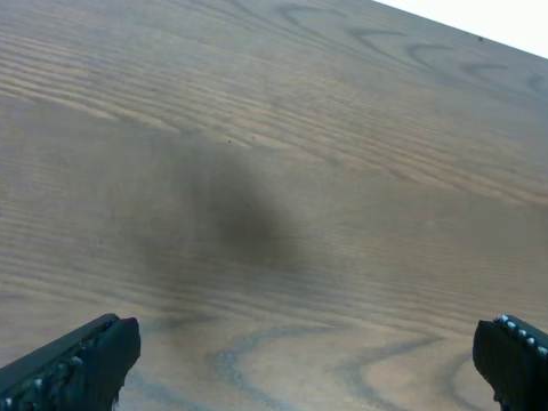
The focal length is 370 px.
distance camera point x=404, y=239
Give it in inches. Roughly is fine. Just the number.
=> 16
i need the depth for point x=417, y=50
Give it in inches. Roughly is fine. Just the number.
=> 22
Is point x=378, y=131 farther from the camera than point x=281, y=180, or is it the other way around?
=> point x=378, y=131
